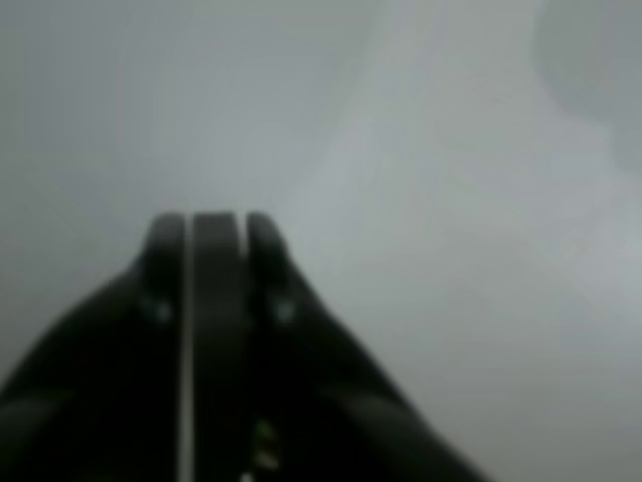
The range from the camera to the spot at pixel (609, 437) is 0.19 m.
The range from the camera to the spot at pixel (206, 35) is 0.23 m.
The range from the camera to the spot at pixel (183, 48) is 0.23 m.
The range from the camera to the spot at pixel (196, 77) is 0.23 m.
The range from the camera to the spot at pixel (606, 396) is 0.19 m.
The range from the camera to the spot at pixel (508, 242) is 0.20 m.
